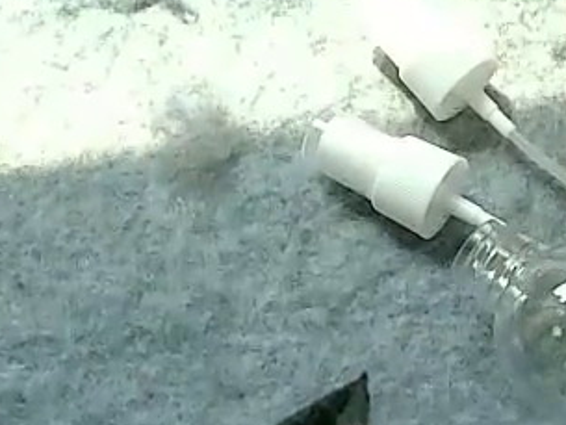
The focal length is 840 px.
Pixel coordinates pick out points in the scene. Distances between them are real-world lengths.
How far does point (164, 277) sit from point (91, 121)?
0.194 feet

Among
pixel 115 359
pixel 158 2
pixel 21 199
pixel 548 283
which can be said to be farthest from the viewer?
pixel 158 2

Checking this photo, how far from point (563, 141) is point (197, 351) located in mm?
115

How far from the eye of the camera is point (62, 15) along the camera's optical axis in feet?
0.946

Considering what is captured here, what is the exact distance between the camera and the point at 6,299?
246mm

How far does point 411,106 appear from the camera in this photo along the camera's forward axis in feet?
0.794

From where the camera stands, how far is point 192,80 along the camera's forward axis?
265mm

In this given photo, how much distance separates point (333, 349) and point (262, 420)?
2.5 cm

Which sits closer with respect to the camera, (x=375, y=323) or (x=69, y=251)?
(x=375, y=323)

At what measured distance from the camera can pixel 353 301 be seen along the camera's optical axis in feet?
0.722

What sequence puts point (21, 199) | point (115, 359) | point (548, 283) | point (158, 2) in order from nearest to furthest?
point (548, 283) < point (115, 359) < point (21, 199) < point (158, 2)

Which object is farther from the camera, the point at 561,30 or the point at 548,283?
the point at 561,30

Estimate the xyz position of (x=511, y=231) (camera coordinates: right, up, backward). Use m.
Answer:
(0.060, -0.005, -0.218)

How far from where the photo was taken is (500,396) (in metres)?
0.199

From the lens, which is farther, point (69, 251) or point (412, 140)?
point (69, 251)

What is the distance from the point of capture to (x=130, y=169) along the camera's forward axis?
0.838 ft

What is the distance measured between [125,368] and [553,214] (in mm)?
121

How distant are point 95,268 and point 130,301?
16 mm

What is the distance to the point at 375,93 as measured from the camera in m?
0.247

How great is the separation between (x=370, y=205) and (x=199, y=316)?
5.5 cm

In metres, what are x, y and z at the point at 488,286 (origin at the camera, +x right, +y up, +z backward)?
(0.053, -0.019, -0.212)

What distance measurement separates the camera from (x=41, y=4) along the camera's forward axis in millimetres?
292

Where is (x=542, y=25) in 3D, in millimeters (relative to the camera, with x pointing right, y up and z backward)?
(76, 55, -244)
